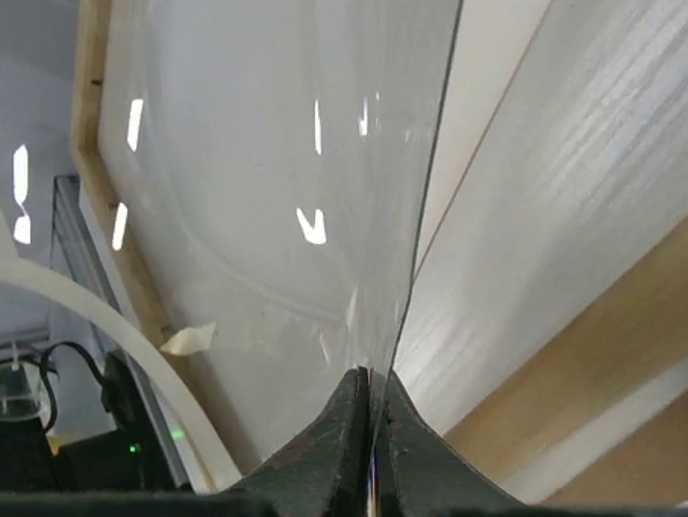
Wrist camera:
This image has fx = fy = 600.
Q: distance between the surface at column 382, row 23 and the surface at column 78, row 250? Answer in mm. ~522 mm
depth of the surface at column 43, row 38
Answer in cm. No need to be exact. ~54 cm
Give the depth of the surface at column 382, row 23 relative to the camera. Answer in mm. ~204 mm
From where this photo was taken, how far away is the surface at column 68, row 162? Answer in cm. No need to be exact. ~66 cm
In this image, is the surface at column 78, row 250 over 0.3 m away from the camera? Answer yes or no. yes
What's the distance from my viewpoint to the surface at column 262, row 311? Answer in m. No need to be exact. ~0.32 m
